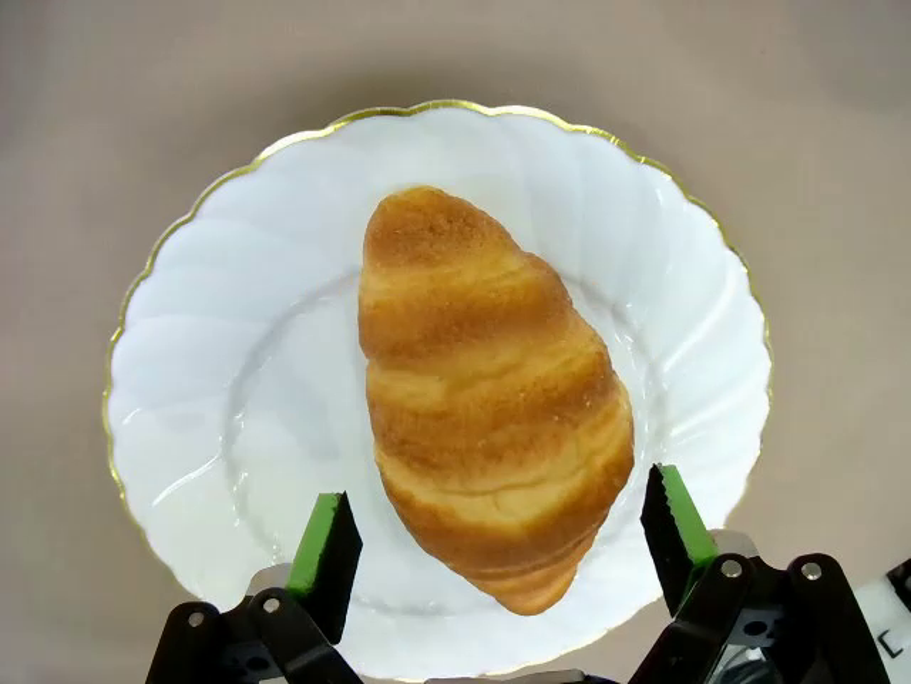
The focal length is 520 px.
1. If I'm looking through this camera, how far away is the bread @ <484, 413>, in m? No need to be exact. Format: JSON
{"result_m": 0.11}
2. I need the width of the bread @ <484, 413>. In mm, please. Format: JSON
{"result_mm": 64}
